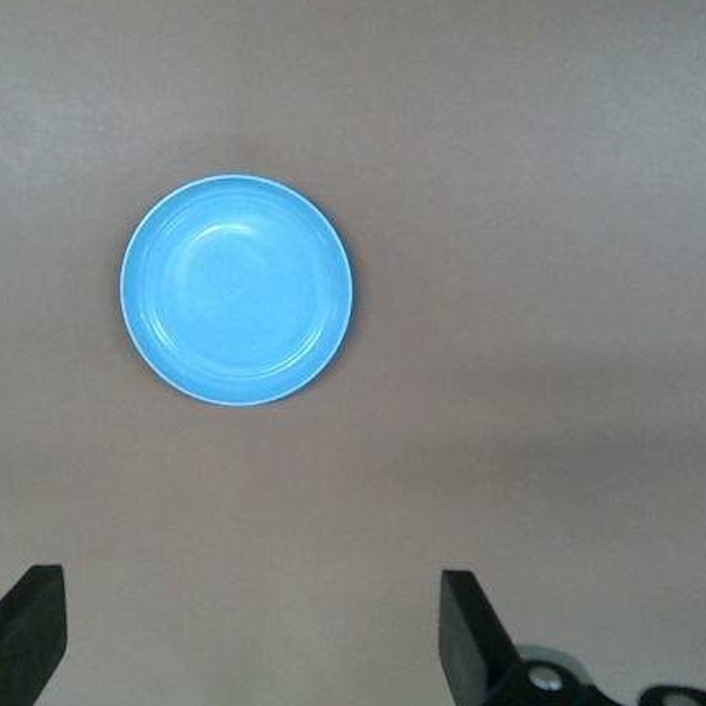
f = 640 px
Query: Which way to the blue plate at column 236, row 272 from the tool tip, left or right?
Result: Left.
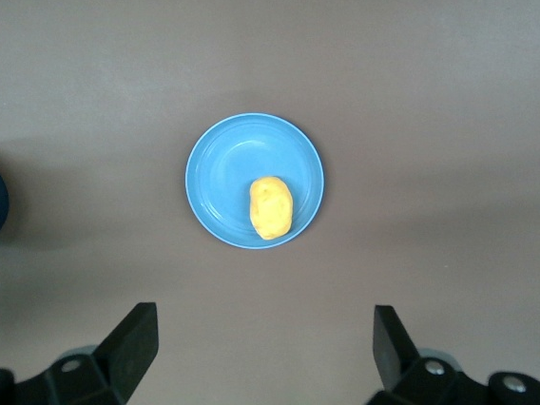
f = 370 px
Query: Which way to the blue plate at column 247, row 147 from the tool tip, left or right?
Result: Left.
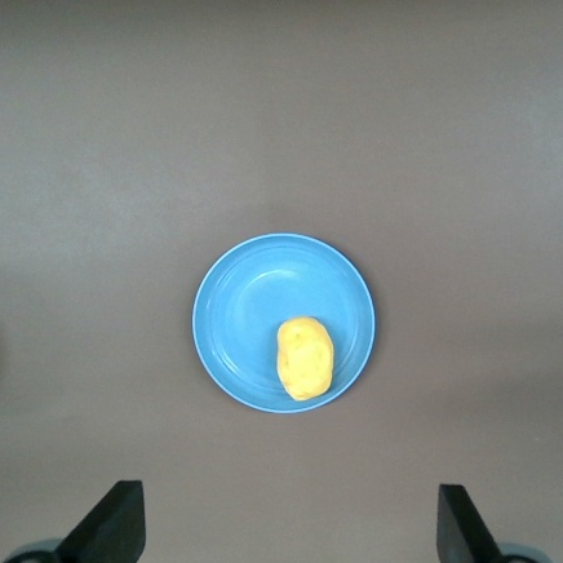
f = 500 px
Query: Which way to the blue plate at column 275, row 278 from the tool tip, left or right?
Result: Left.
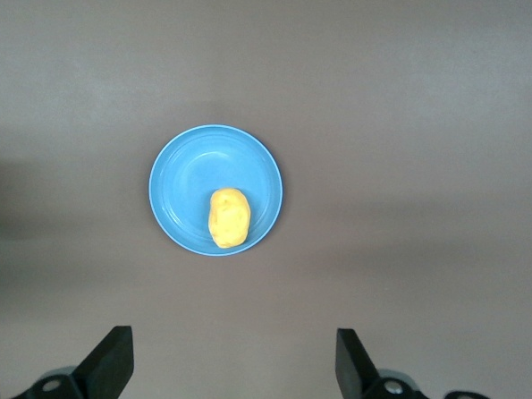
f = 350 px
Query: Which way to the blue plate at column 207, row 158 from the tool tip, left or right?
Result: Left.
